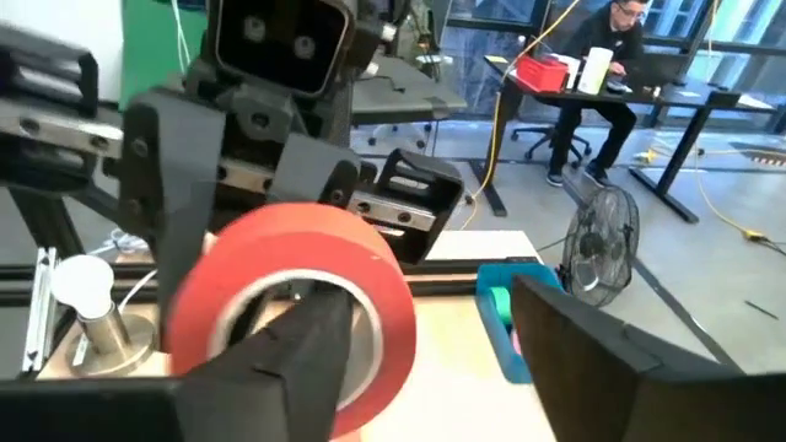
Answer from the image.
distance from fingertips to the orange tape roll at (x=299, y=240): 41 millimeters
